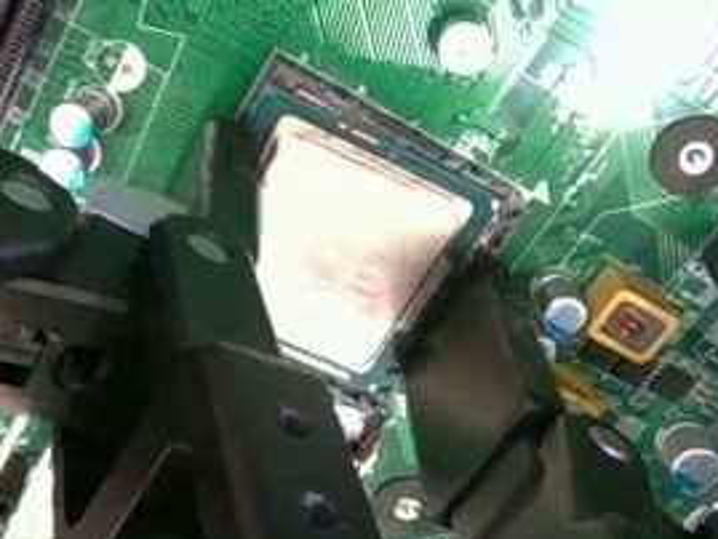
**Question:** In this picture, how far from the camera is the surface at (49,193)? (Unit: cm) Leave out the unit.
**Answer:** 10.9

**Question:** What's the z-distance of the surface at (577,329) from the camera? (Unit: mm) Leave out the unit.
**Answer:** 159

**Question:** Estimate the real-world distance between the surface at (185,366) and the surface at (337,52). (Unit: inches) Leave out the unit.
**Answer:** 2.7

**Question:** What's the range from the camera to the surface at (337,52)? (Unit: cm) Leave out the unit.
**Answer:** 14.7

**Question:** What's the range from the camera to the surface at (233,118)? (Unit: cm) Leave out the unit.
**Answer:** 14.9

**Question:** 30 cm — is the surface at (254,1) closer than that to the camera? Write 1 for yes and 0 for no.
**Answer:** 1

